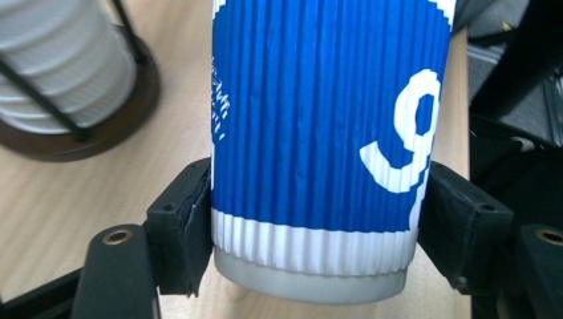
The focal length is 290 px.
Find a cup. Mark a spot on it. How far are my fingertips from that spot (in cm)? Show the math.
Where the fingertips would meet: pixel (308, 175), depth ≈ 11.2 cm
Cup: pixel (319, 120), depth ≈ 5.9 cm
Forward = object depth - fingertip depth = 5.9 - 11.2 = -5.3 cm
Right of the fingertips ≈ -0.3 cm
Down from the fingertips ≈ -1.5 cm
Distance = sqrt(forward^2 + right^2 + down^2) = sqrt((-5.3)^2 + (-0.3)^2 + (-1.5)^2) = 5.5 cm
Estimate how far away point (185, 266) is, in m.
0.067
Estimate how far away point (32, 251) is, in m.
0.148
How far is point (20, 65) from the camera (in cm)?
11.9
